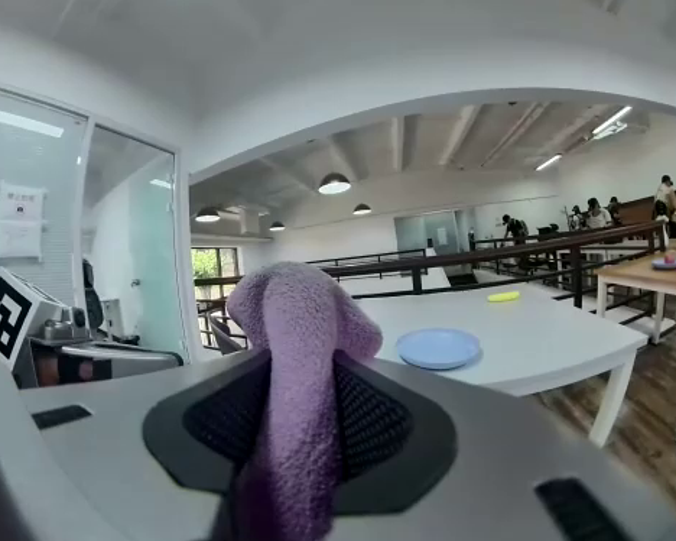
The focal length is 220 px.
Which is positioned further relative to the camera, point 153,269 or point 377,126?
point 377,126

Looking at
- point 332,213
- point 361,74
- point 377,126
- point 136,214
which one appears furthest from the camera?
point 332,213

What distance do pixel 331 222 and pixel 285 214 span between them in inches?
64.17

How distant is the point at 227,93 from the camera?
6.309ft

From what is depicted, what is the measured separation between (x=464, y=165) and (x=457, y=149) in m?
0.976

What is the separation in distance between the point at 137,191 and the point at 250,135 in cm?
144.3

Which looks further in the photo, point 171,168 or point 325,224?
point 325,224

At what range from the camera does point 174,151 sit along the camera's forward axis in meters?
1.791

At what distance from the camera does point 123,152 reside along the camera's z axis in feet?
4.356

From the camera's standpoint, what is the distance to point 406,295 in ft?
5.069

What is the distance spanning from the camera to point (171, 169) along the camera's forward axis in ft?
6.026

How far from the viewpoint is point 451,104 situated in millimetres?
1535

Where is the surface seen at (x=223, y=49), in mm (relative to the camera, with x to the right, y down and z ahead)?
(-1272, -2590, 1574)

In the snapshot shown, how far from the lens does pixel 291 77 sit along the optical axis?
172.6 cm

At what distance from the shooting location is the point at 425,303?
1.309 meters

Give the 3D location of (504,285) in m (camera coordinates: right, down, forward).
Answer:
(1.155, 0.128, 1.367)

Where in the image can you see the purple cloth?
(288,300)

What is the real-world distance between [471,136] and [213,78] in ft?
19.827
